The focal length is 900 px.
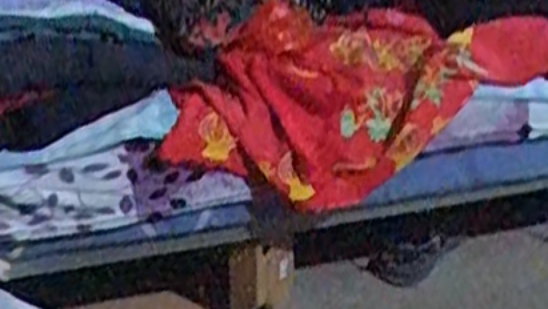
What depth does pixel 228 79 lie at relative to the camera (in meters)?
1.31

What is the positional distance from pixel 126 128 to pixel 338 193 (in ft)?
1.01

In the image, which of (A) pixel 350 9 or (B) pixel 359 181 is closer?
(B) pixel 359 181

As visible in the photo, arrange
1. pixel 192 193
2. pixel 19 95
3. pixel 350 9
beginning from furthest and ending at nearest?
pixel 350 9 → pixel 192 193 → pixel 19 95

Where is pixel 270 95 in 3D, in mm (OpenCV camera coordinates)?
(-6, -86, 1319)

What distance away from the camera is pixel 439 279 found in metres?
1.58

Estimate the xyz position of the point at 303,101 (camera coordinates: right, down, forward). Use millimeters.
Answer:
(43, -77, 1319)

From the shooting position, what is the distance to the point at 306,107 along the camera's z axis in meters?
1.31

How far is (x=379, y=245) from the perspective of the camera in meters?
1.44

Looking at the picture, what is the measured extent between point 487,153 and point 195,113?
45.8 cm

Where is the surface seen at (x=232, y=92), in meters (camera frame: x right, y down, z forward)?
(-0.060, -0.089, 1.301)

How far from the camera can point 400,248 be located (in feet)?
4.82

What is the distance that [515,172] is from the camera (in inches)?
56.83

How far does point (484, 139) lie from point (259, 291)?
0.43 meters

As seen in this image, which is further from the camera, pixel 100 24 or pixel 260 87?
pixel 260 87

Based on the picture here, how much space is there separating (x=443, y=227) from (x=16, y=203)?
0.69m

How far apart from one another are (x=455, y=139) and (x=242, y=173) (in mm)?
325

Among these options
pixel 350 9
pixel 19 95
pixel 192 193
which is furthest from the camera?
pixel 350 9

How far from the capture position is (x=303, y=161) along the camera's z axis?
4.271 feet

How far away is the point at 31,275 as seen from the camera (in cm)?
120.1

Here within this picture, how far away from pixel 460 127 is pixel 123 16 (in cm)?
51.2

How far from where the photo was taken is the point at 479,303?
1.53m

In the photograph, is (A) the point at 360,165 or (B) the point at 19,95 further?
(A) the point at 360,165
